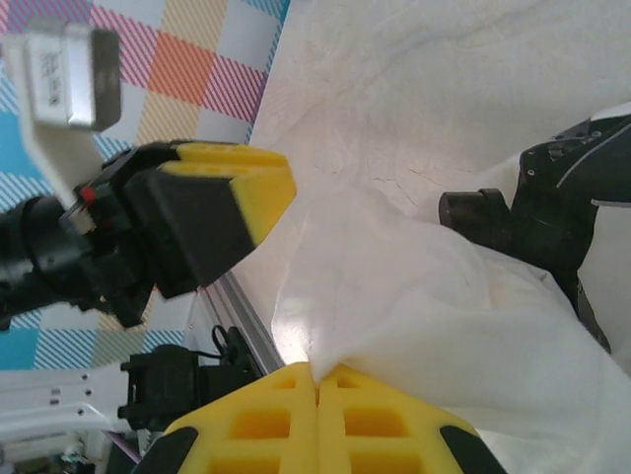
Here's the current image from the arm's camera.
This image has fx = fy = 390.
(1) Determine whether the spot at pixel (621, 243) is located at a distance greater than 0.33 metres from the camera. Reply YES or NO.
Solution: NO
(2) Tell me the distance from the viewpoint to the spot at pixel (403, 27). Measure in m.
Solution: Looks like 0.347 metres.
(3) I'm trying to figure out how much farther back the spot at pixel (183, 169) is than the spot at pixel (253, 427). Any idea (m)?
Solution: I'd say 0.107 metres.
